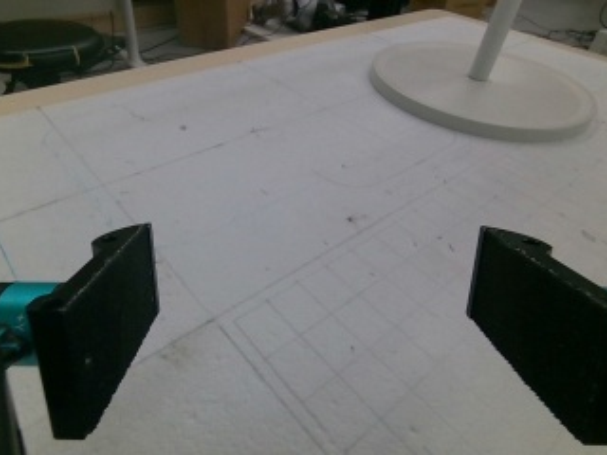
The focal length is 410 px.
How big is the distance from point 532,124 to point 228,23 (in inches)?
81.33

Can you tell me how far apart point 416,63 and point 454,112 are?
11.4 centimetres

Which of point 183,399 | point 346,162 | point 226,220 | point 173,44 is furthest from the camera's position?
point 173,44

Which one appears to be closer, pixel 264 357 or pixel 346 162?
pixel 264 357

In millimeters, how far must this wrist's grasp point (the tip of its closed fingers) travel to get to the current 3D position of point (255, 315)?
82

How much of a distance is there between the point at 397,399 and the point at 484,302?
0.08m

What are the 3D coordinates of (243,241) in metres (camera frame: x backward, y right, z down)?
(-0.222, -0.033, 0.008)

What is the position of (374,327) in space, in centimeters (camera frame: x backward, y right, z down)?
(-18.8, 3.2, 4.5)

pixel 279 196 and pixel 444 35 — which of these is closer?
pixel 279 196

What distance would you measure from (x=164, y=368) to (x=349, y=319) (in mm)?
83

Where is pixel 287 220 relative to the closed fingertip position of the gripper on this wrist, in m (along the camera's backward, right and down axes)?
(-0.129, -0.012, -0.010)

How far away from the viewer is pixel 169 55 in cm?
205.3

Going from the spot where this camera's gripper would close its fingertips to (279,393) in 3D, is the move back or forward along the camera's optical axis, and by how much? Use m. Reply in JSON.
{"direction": "forward", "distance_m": 0.044}

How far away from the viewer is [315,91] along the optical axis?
39.6cm

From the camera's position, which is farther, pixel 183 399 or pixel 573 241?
pixel 573 241

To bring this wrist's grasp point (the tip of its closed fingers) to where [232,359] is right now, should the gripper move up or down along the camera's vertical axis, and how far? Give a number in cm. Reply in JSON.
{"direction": "down", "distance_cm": 4.7}

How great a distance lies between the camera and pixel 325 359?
17.1 centimetres

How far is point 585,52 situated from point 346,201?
1.810ft

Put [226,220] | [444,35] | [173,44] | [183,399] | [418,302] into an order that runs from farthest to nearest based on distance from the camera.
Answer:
[173,44], [444,35], [226,220], [418,302], [183,399]

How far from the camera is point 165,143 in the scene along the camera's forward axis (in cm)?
29.6

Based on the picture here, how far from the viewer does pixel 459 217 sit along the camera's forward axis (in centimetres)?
26.4

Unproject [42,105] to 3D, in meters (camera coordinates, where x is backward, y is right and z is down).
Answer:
(-0.325, -0.218, -0.102)

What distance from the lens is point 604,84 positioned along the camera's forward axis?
19.50 inches

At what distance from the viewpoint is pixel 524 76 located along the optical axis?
0.44 m

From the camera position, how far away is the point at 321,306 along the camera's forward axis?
0.19m

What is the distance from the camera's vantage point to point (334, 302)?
196mm

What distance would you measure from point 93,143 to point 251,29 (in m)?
2.22
